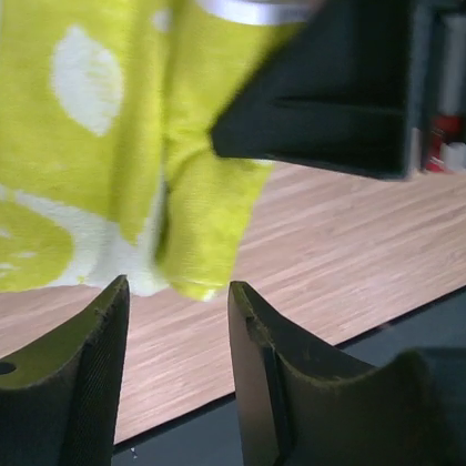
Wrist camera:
how far ahead of the gripper tips is the towel at x=39, y=107 along its axis
0.063 m along the approach axis.
side-to-side offset of the towel at x=39, y=107 from fingertips
For the towel at x=39, y=107: 0.054 m to the left.
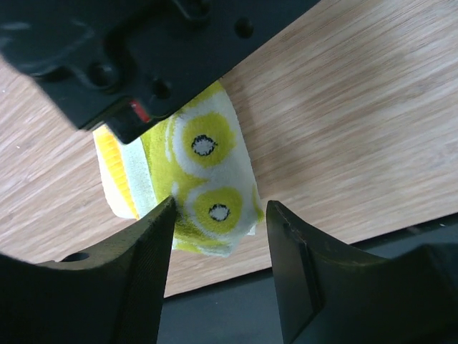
how far ahead of the gripper tips is the towel at x=191, y=158 along its axis
0.012 m along the approach axis.
side-to-side offset of the towel at x=191, y=158 from fingertips
For the towel at x=191, y=158: 0.015 m to the left.
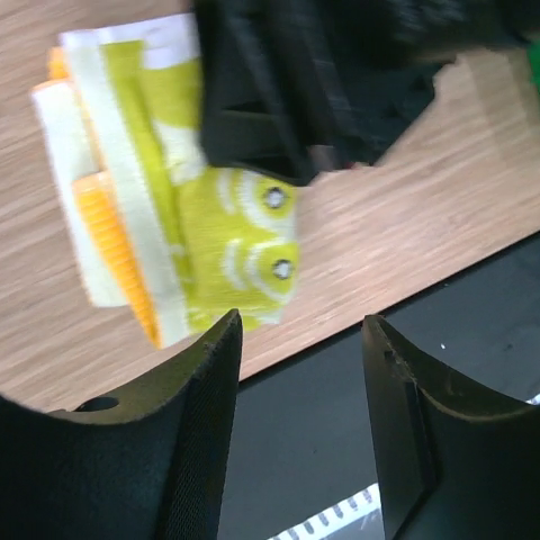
how far ahead of the gripper tips is the towel at x=183, y=241 along its axis
0.062 m along the approach axis.
side-to-side offset of the towel at x=183, y=241 from fingertips
For the towel at x=183, y=241: 0.058 m to the left.
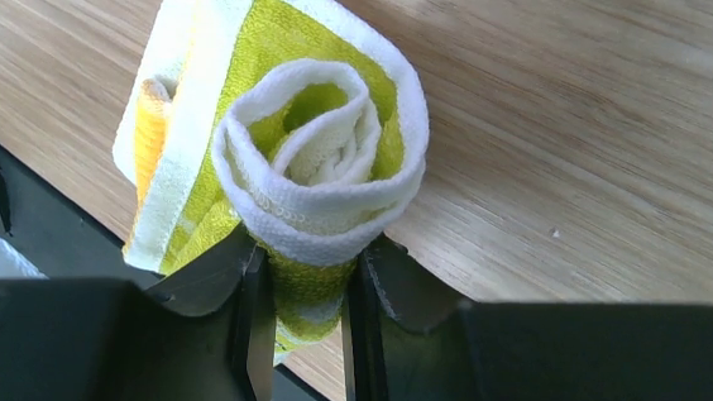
side-to-side offset of the towel at x=276, y=114 from fingertips
For the towel at x=276, y=114: 0.007 m to the left.
